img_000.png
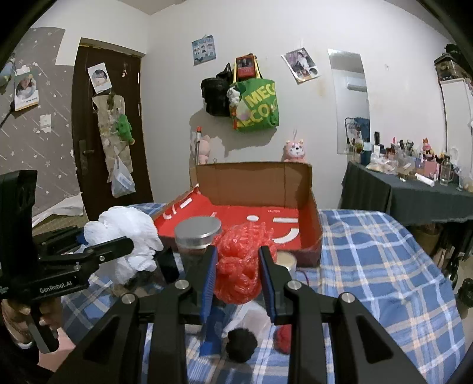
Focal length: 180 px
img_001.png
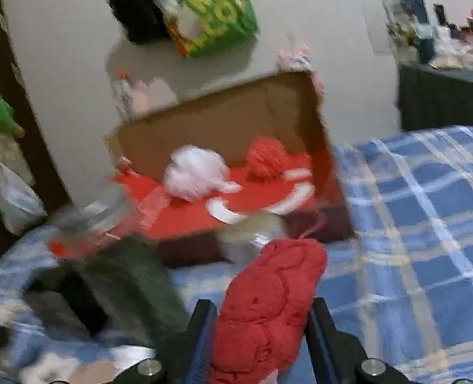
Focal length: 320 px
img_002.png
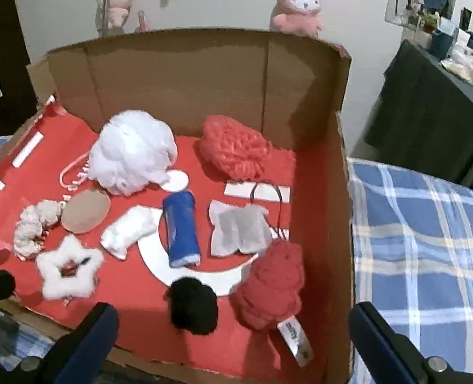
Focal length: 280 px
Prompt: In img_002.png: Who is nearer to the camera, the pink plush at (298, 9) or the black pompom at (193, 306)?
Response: the black pompom

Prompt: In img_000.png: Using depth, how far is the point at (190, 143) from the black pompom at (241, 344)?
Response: Somewhere around 154.4 centimeters.

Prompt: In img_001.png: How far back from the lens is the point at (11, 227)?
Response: 121.8 centimeters from the camera.

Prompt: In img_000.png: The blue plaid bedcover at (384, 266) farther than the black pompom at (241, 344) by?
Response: Just about 9.6 centimeters.

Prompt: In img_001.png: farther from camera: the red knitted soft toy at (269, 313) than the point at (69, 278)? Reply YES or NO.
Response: NO

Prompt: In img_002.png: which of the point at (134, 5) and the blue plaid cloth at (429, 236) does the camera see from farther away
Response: Probably the point at (134, 5).

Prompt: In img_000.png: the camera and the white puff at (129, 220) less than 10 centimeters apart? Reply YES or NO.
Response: NO

